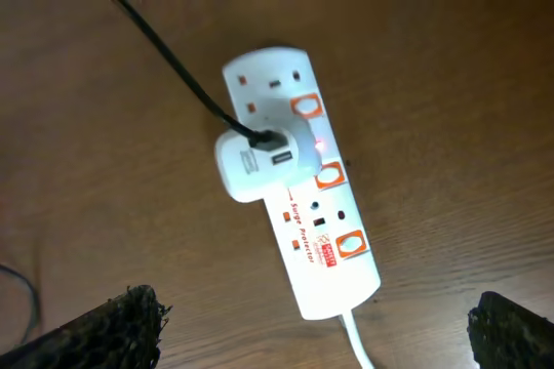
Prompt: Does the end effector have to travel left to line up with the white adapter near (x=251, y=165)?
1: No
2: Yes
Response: 2

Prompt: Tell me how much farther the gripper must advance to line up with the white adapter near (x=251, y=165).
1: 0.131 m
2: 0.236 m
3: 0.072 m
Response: 1

